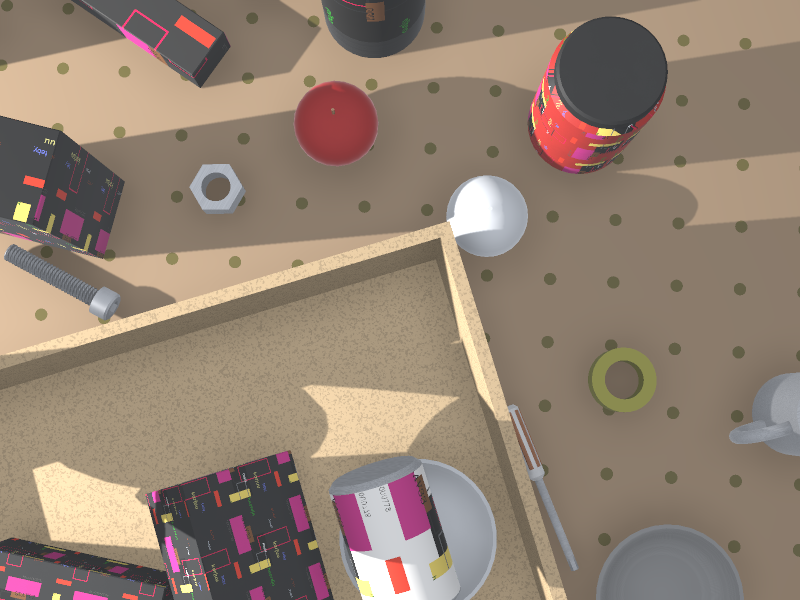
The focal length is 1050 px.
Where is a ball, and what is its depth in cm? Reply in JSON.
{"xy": [487, 215], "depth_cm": 82.6}
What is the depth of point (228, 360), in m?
0.878
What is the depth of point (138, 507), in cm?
86.7
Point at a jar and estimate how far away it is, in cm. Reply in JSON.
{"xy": [597, 94], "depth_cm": 74.7}
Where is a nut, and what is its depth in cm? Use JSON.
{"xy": [208, 176], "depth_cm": 88.1}
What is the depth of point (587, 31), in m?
0.752
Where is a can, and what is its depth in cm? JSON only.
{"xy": [394, 532], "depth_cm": 76.3}
